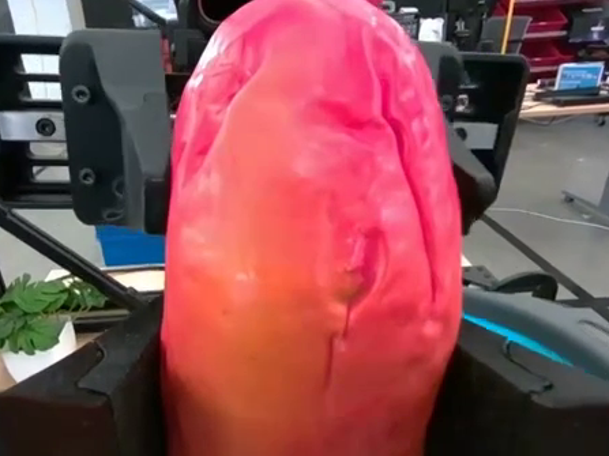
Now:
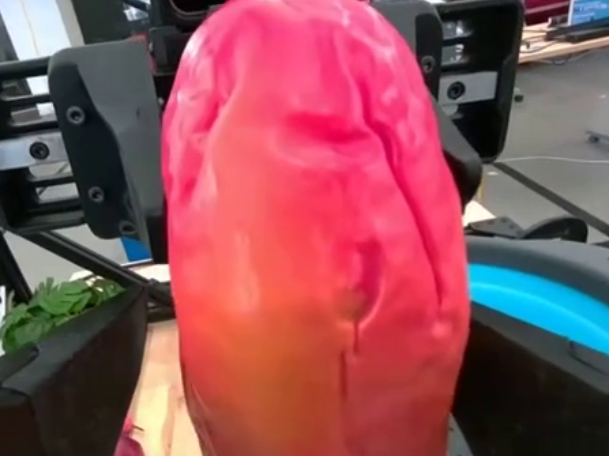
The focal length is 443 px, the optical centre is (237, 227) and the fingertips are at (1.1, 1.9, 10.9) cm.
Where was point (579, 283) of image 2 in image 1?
[548, 341]
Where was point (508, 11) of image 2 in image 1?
[514, 69]
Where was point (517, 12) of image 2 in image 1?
[522, 72]
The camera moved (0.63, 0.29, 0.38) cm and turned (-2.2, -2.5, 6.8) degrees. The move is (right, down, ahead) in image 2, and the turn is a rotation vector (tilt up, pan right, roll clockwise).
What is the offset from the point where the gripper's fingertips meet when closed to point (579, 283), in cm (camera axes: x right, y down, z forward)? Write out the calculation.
Match in image 1: (548, 341)
Lens distortion: small
With the camera's turn undone = (548, 341) rotated by (2.2, 2.5, -6.8) degrees = (586, 287)
Disparity in x = 586 − 579 = 7 px, too small to triangulate
Depth by eye ≈ 24.4 cm
Right of the camera ≈ 19.1 cm
Down from the camera ≈ 3.1 cm
Offset = (right, down, depth) − fingertips = (19.1, 3.1, 24.4) − (1.1, 1.9, 10.9) = (18.0, 1.2, 13.5) cm
If I closed now, would that point be between the fingertips? no
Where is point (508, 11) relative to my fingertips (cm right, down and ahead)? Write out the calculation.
Match in image 1: (514, 69)
Lens distortion: small, but the parallax is too slight for a reliable depth
Depth by eye ≈ 14.3 cm
Right of the camera ≈ 8.9 cm
Down from the camera ≈ -7.1 cm
Offset = (right, down, depth) − fingertips = (8.9, -7.1, 14.3) − (1.1, 1.9, 10.9) = (7.8, -9.0, 3.4) cm
If I closed now, would that point be between the fingertips? no
